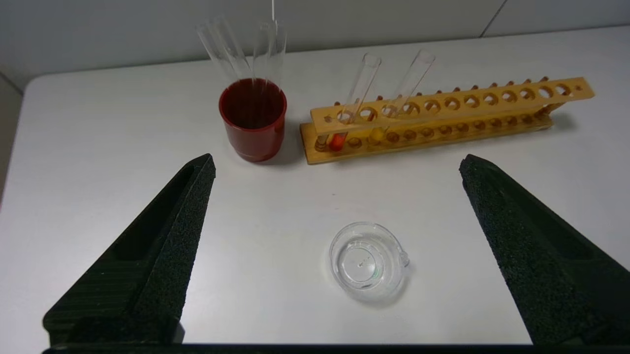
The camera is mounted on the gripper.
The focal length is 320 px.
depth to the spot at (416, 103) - 40.9 centimetres
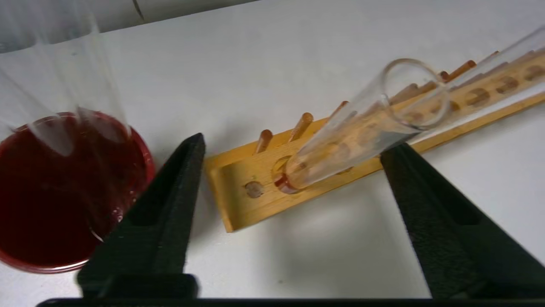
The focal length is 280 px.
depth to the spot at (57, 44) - 25.6 centimetres
